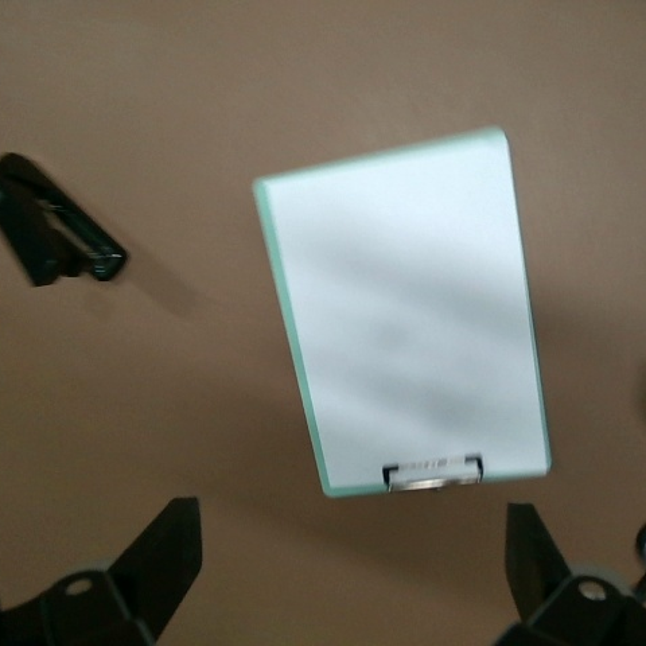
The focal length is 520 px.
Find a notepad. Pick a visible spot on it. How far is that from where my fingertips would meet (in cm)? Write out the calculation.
Where the fingertips would meet: at (357, 515), depth ≈ 16.4 cm
Notepad: at (396, 252), depth ≈ 46.0 cm
Forward = object depth - fingertip depth = 46.0 - 16.4 = 29.6 cm
Right of the fingertips ≈ 1.4 cm
Down from the fingertips ≈ -12.4 cm
Total distance = √(forward² + right² + down²) = √(29.6² + 1.4² + (-12.4)²) = 32.1 cm
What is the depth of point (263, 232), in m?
0.47
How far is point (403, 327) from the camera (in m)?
0.47
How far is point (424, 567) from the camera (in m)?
0.52
